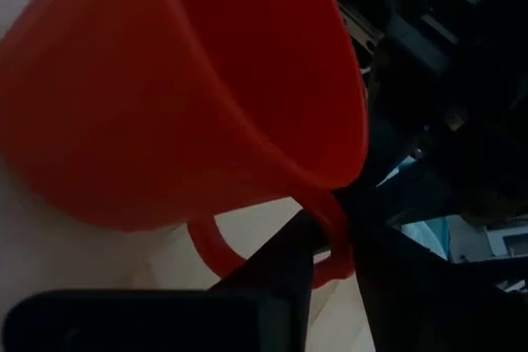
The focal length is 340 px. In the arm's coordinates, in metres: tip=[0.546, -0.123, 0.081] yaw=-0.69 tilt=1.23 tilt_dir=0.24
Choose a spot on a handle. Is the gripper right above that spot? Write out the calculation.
Handle: at (221, 258)
Where the gripper would land: (221, 249)
Offset right in the image ≈ -0.001 m
Offset up in the image ≈ -0.005 m
Image right, in the arm's axes = (cos(yaw), sin(yaw)) = (cos(-0.69), sin(-0.69)) = (0.771, -0.637)
Image up, in the arm's axes = (-sin(yaw), cos(yaw)) = (0.637, 0.771)
Move = offset right · image right + offset up · image up = -0.001 · (0.771, -0.637) + (-0.005) · (0.637, 0.771) = (-0.004, -0.003) m
Target = tip + move = (0.546, -0.123) + (-0.004, -0.003) = (0.542, -0.126) m
Length of the move = √((-0.004)² + (-0.003)²) = 0.005 m
Lined up (within 0.02 m)? 0.005 < 0.02, so yes
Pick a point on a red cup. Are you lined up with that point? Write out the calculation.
Red cup: at (176, 114)
Where the gripper would land: (221, 249)
Offset right in the image ≈ -0.064 m
Offset up in the image ≈ 0.004 m
Image right, in the arm's axes = (cos(yaw), sin(yaw)) = (cos(-0.69), sin(-0.69)) = (0.771, -0.637)
Image up, in the arm's axes = (-sin(yaw), cos(yaw)) = (0.637, 0.771)
Move = offset right · image right + offset up · image up = -0.064 · (0.771, -0.637) + 0.004 · (0.637, 0.771) = (-0.047, 0.044) m
Target = tip + move = (0.546, -0.123) + (-0.047, 0.044) = (0.499, -0.079) m
Length of the move = √((-0.047)² + 0.044²) = 0.064 m
Lined up (within 0.02 m)? 0.064 ≥ 0.02, so no
